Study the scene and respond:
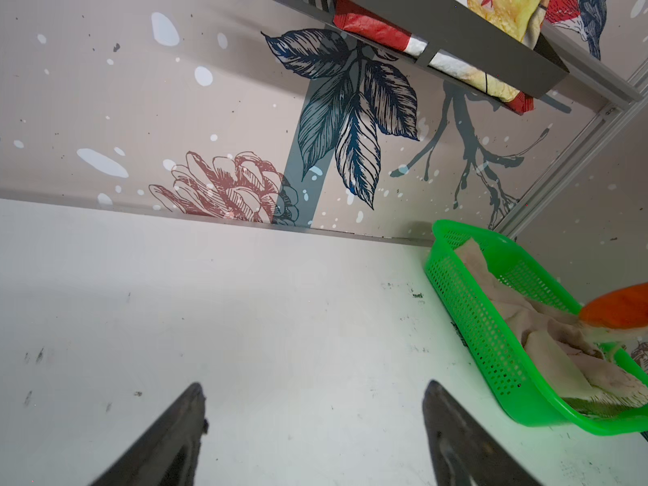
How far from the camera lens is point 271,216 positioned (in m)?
0.552

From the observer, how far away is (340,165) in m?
0.534

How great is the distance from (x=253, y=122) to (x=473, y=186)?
21.13 inches

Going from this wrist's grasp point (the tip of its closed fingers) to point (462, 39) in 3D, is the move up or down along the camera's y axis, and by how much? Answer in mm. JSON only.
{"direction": "up", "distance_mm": 242}

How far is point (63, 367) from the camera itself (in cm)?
25.1

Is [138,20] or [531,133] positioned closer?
[138,20]

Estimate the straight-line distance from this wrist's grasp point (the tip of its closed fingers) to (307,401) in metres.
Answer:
0.259

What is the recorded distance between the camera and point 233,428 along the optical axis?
0.903 feet

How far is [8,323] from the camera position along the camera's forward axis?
10.14 inches

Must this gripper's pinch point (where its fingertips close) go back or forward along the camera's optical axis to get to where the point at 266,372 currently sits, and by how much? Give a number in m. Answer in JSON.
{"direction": "forward", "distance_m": 0.231}

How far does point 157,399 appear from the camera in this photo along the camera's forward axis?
0.870 ft

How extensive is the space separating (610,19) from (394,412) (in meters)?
0.716

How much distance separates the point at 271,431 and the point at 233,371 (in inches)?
2.80

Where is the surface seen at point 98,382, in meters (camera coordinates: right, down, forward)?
(-0.216, 0.125, 0.255)

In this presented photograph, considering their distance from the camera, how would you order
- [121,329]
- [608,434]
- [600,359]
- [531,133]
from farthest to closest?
[531,133], [600,359], [608,434], [121,329]

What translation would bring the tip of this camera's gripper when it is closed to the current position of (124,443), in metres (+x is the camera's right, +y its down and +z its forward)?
(-0.169, 0.114, 0.139)

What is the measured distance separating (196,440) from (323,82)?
45.5 cm

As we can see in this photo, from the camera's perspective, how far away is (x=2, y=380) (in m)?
0.229

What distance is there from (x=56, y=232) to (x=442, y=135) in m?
0.658

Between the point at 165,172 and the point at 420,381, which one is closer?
the point at 420,381

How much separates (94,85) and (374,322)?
1.660ft

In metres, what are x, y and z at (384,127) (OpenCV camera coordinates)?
(0.113, -0.202, 0.511)

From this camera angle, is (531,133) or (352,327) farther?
(531,133)

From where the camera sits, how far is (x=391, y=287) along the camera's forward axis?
53.0cm

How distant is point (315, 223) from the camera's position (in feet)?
1.959

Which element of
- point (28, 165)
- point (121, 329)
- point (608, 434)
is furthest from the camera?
point (28, 165)

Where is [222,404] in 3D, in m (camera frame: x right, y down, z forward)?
(-0.107, 0.159, 0.286)
